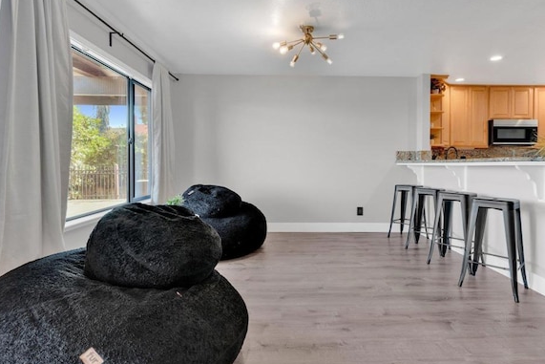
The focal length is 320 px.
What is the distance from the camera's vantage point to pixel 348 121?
190 inches

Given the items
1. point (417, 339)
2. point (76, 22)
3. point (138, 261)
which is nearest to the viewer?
point (138, 261)

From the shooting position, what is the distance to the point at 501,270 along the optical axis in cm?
290

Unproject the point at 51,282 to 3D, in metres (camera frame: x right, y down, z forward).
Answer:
(-0.92, 0.42, 1.36)

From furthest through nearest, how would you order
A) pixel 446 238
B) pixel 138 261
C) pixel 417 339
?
1. pixel 446 238
2. pixel 417 339
3. pixel 138 261

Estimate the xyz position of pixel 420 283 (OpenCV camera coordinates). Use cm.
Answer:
(126, 86, 269)

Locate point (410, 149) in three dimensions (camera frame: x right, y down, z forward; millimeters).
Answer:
(2113, -496, 4778)

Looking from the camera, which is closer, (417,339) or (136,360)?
(136,360)

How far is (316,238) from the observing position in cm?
447

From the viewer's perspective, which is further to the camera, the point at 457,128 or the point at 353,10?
the point at 457,128

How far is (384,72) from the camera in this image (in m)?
4.54

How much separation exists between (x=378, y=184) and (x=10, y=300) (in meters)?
4.46

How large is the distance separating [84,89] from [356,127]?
11.7ft

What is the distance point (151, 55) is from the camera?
155 inches

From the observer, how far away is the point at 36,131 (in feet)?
6.61

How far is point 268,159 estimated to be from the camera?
488 centimetres

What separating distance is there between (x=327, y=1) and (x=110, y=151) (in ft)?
8.80

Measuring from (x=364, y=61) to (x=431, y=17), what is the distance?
1281 mm

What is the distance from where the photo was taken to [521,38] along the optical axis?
3278mm

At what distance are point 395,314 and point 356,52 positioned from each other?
116 inches

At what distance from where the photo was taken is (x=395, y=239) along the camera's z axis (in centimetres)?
435

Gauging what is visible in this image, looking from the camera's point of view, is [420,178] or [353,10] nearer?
[353,10]

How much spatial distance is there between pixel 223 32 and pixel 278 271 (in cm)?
246
